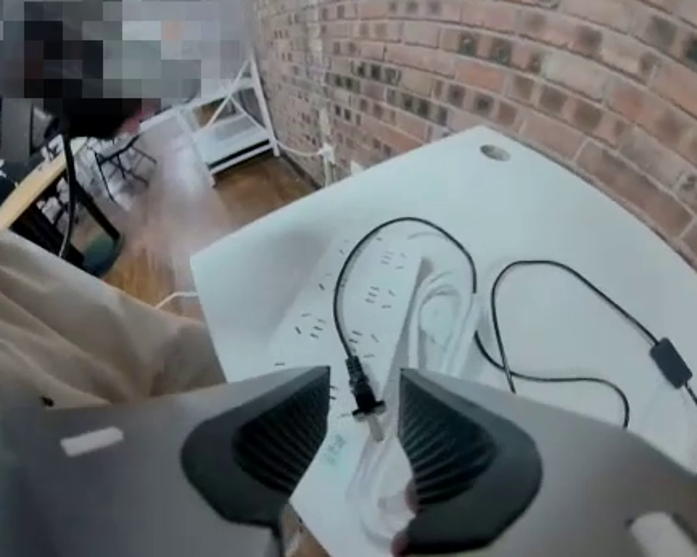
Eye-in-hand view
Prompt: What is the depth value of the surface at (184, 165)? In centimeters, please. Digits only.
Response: 196.5

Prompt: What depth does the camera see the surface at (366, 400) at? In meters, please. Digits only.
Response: 0.146

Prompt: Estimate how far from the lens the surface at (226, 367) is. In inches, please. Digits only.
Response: 8.4

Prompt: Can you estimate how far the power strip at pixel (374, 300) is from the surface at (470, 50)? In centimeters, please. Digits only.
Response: 53.9

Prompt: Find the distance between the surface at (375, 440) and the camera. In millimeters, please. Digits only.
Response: 155

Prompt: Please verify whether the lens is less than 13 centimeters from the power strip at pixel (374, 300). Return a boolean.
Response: false

